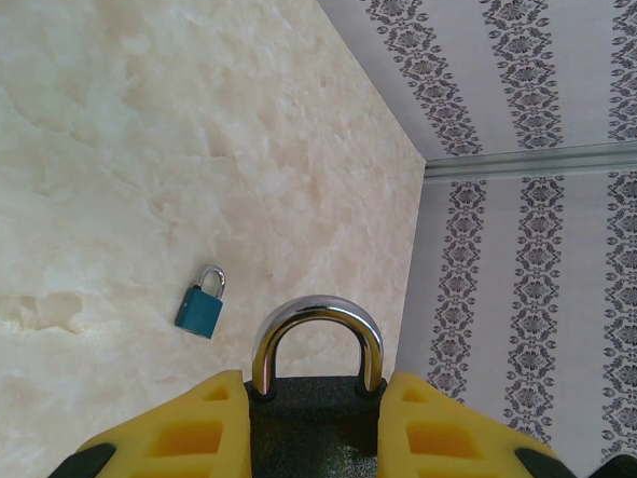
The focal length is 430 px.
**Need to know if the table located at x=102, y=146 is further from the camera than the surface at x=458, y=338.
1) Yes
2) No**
2

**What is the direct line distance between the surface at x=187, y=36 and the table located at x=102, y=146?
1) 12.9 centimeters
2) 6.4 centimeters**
1

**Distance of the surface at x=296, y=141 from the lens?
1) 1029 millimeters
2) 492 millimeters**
2

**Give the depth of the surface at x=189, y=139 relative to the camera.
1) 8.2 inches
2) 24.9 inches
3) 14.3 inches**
3

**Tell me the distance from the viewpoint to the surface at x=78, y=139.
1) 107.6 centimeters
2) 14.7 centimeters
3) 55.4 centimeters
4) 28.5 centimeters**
4

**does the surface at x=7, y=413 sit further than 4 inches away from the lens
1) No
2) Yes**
2

